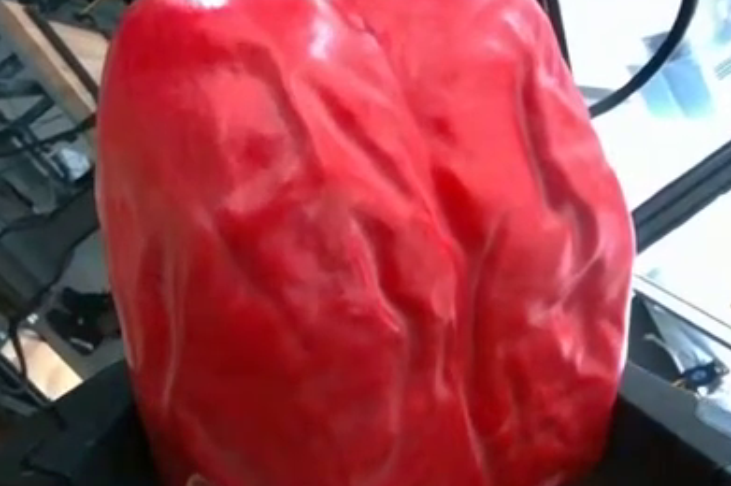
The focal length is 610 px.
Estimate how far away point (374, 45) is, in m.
0.07
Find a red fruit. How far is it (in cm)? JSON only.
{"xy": [365, 214], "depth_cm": 6.7}
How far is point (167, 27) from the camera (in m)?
0.07
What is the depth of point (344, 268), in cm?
6.7
